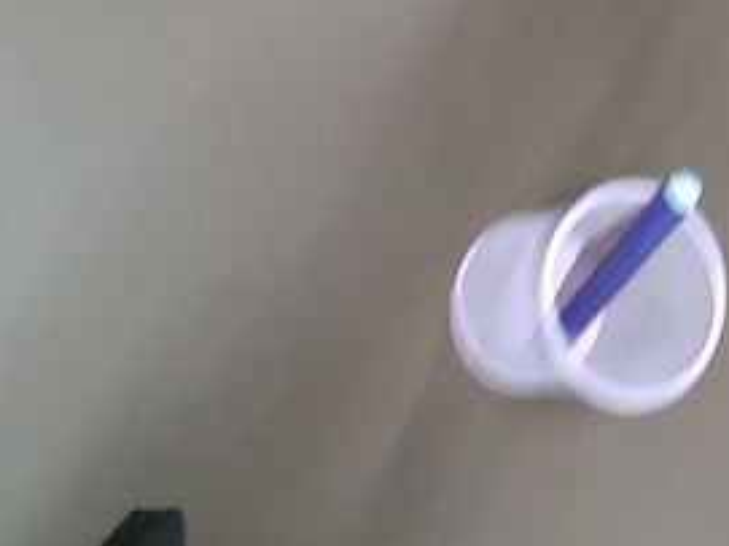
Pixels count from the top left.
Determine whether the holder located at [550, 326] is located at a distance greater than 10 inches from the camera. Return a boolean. true
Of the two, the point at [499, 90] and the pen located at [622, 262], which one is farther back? point at [499, 90]
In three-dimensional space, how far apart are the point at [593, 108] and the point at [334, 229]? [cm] 15
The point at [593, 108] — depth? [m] 0.53
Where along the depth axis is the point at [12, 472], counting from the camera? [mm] 433
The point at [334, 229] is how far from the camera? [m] 0.48
